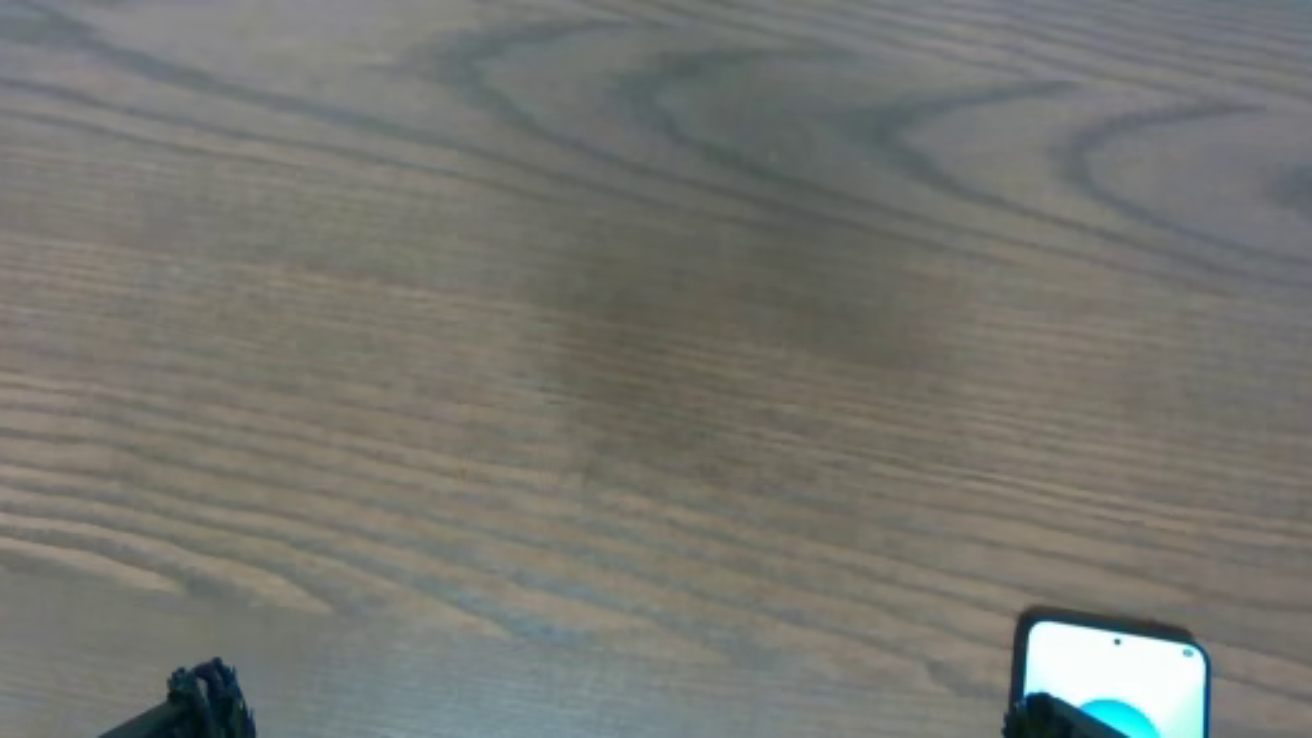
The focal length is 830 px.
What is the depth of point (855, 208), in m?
0.37
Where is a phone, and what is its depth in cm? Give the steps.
Pixel: (1121, 668)
Edge pixels: (1014, 633), (1207, 709)
Size in pixels = √((1207 − 1014)² + (709 − 633)²) = 207 px
True size ≈ 7.8 cm
Depth = focal length × true size ÷ size in pixels = 830 × 7.8 ÷ 207 = 31.3 cm
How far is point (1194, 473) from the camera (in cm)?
35.0
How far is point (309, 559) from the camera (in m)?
0.33
